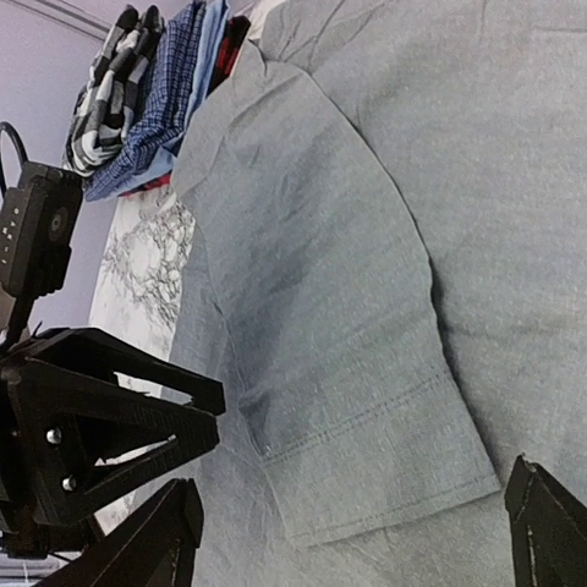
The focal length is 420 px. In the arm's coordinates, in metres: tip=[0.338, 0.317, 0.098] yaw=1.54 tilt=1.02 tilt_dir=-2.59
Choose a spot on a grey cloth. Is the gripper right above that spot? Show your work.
Grey cloth: at (495, 176)
Going straight down, the gripper lands at: (478, 470)
Offset right in the picture ~ 0.021 m
Offset up in the picture ~ 0.125 m
Picture right, in the arm's axes = (cos(yaw), sin(yaw)) = (cos(1.54), sin(1.54)) = (0.031, 1.000)
Picture up, in the arm's axes = (-sin(yaw), cos(yaw)) = (-1.000, 0.031)
Move = offset right * picture right + offset up * picture up = 0.021 * (0.031, 1.000) + 0.125 * (-1.000, 0.031) = (-0.124, 0.025) m
New position = tip + move = (0.338, 0.317) + (-0.124, 0.025) = (0.214, 0.342) m
Length of the move = sqrt((-0.124)**2 + 0.025**2) = 0.126 m
Lined up (within 0.02 m)? 0.126 >= 0.02, so no
